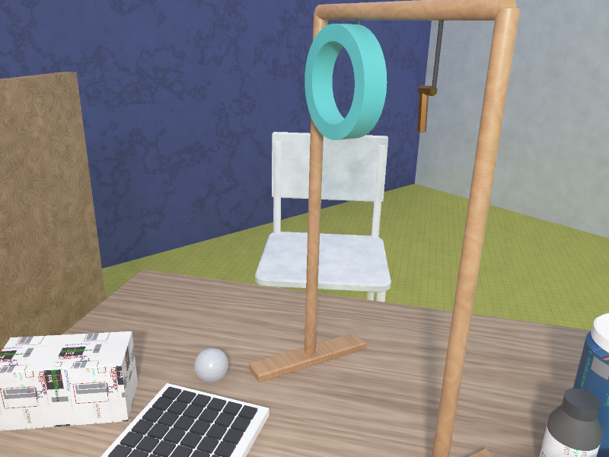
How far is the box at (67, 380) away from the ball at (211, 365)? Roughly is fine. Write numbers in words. Sixteen centimetres
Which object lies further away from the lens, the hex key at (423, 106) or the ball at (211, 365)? The ball
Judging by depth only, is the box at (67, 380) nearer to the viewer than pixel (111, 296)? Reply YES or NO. YES
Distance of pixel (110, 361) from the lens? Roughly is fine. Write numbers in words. Fifty-five centimetres
